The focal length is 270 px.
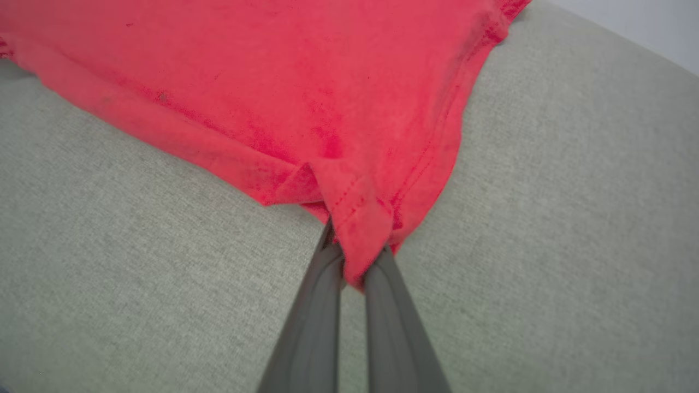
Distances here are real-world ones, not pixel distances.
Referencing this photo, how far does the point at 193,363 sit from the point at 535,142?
0.24 m

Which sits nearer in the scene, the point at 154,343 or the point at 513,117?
the point at 154,343

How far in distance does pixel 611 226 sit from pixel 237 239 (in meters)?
0.23

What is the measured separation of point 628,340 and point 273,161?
22.2cm

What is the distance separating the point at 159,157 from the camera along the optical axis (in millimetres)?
157

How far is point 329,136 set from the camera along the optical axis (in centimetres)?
16.3

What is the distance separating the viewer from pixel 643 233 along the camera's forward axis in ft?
0.54

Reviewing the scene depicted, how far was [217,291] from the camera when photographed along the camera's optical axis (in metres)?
0.14

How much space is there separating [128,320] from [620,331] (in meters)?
0.27

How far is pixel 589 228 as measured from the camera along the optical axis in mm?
160

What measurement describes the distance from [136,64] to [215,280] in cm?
15.6

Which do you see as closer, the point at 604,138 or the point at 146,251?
the point at 146,251

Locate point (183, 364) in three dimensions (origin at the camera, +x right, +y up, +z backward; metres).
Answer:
(-0.082, -0.085, -0.129)

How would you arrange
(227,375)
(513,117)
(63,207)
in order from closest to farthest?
(227,375) → (63,207) → (513,117)

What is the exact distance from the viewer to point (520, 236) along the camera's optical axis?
15.5 centimetres

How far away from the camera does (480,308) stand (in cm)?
14.0

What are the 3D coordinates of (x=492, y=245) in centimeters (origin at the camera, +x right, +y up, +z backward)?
(8.2, -3.0, -15.1)

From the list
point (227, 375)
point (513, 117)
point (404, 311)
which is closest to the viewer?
point (404, 311)

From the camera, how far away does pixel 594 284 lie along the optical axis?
0.15m

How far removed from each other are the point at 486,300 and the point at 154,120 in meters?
0.21

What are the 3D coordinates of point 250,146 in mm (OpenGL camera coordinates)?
(-58, 28, -158)

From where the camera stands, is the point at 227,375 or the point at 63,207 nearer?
the point at 227,375

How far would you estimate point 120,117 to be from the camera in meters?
0.16
